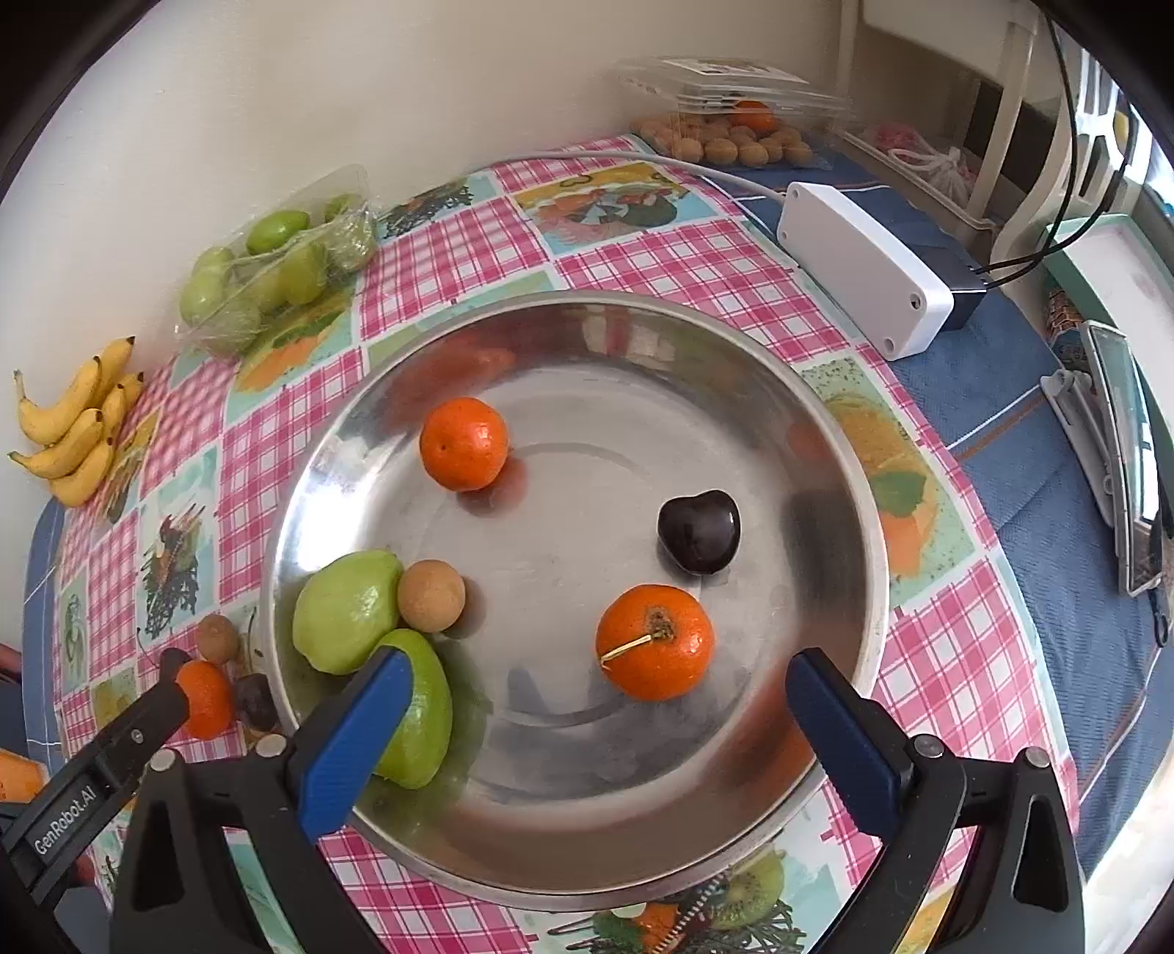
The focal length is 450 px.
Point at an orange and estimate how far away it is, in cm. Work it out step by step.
Pixel: (462, 439)
Edges: (464, 397), (464, 491)
Span in the image = 491 - 397 = 94 px
Real span ≈ 3.7 cm
Depth = focal length · real span / span in the image = 450 · 3.7 / 94 = 17.7 cm
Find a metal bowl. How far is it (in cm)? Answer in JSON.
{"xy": [569, 796], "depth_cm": 13.9}
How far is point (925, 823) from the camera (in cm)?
4.3
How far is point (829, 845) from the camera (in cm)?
11.8
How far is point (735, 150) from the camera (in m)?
0.264
